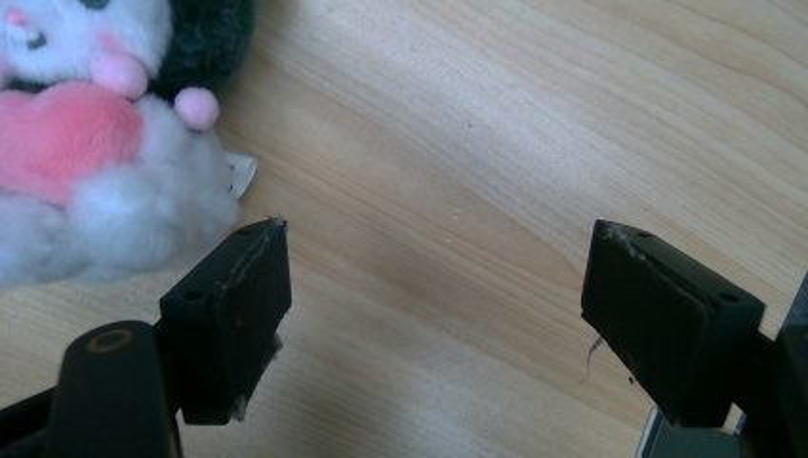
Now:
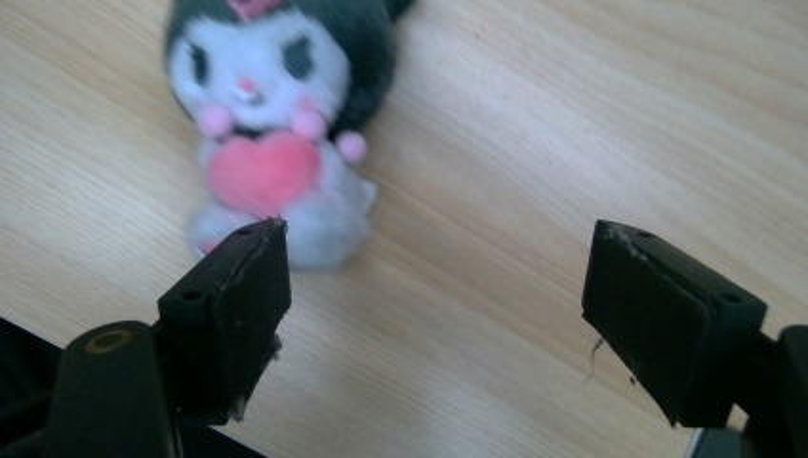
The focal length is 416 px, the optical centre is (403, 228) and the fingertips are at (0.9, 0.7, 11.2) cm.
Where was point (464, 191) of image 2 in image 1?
[368, 164]
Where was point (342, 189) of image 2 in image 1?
[177, 162]
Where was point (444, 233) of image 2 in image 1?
[348, 216]
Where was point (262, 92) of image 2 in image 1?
[41, 27]
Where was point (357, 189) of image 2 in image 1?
[214, 163]
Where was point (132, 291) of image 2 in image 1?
out of view
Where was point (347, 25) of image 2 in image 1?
out of view
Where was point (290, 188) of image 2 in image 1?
[84, 160]
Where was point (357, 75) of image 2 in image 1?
[182, 3]
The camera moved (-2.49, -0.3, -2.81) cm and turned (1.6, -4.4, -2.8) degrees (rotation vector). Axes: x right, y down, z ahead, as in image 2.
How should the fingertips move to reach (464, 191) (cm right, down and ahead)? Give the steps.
Match in image 1: (368, 164)
Lens distortion: small
With the camera's turn undone = (368, 164) rotated by (-1.6, 4.4, 2.8) degrees = (403, 175)
Disparity in x = 403 − 464 = -61 px
Pixels from centre = 403 − 403 = 0 px
Depth = (focal length × move right − pixels from centre × move ahead) / disparity = (416 × (-2.49) − 0 × (-2.81)) / (-61) = (-1035.84 − 0) / (-61) = -1035.84 / (-61) = 17.0 cm
Right of the camera = (x − centre x) × depth / focal length = (464 − 403) × 17.0 / 416 = 2.5 cm
Down from the camera = (y − centre y) × depth / focal length = (191 − 228) × 17.0 / 416 = -1.5 cm
Offset = (right, down, depth) − fingertips = (2.5, -1.5, 17.0) − (0.9, 0.7, 11.2) = (1.6, -2.2, 5.8) cm
Between the fingers? no
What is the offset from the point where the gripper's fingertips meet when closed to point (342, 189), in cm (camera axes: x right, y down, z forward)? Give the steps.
Match in image 1: (177, 162)
Lens distortion: small
With the camera's turn undone = (177, 162) rotated by (-1.6, 4.4, 2.8) degrees = (221, 166)
Disparity in x = 221 − 342 = -121 px
Pixels from centre = 221 − 403 = -182 px
Depth = (focal length × move right − pixels from centre × move ahead) / disparity = (416 × (-2.49) − (-182) × (-2.81)) / (-121) = (-1035.84 − 511.42) / (-121) = -1547.26 / (-121) = 12.8 cm
Right of the camera = (x − centre x) × depth / focal length = (342 − 403) × 12.8 / 416 = -1.9 cm
Down from the camera = (y − centre y) × depth / focal length = (189 − 228) × 12.8 / 416 = -1.2 cm
Offset = (right, down, depth) − fingertips = (-1.9, -1.2, 12.8) − (0.9, 0.7, 11.2) = (-2.8, -1.9, 1.6) cm
Between the fingers? no
